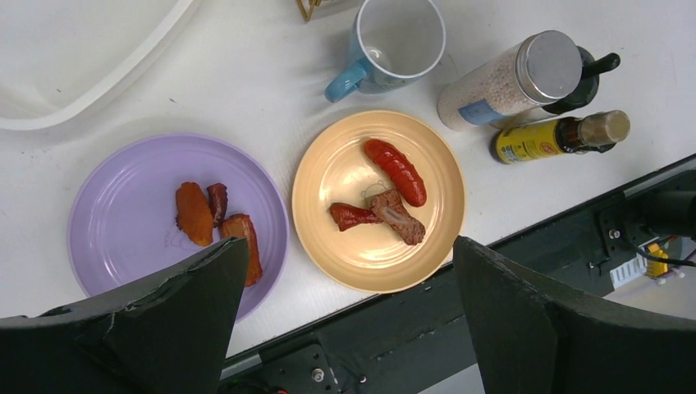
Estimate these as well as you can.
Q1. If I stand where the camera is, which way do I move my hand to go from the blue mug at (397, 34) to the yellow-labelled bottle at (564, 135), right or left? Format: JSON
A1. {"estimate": "right"}

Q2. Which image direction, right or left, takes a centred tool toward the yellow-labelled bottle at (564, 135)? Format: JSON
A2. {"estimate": "right"}

